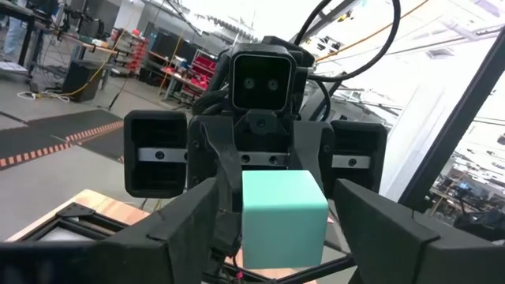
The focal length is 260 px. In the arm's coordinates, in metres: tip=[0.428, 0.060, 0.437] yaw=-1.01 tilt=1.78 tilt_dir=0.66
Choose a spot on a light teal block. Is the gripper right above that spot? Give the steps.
Light teal block: pixel (285, 214)
Going straight down, the gripper lands at: (278, 188)
Offset right in the image ≈ 0.000 m
Offset up in the image ≈ -0.024 m
Image right, in the arm's axes = (cos(yaw), sin(yaw)) = (cos(-1.01), sin(-1.01)) = (0.532, -0.847)
Image up, in the arm's axes = (-sin(yaw), cos(yaw)) = (0.847, 0.532)
Move = offset right * image right + offset up * image up = 0.000 * (0.532, -0.847) + (-0.024) * (0.847, 0.532) = (-0.020, -0.013) m
Goal = tip + move = (0.428, 0.060) + (-0.020, -0.013) = (0.408, 0.047) m
Length of the move = sqrt((-0.020)^2 + (-0.013)^2) = 0.024 m
Lined up (within 0.02 m)? 0.024 >= 0.02, so no
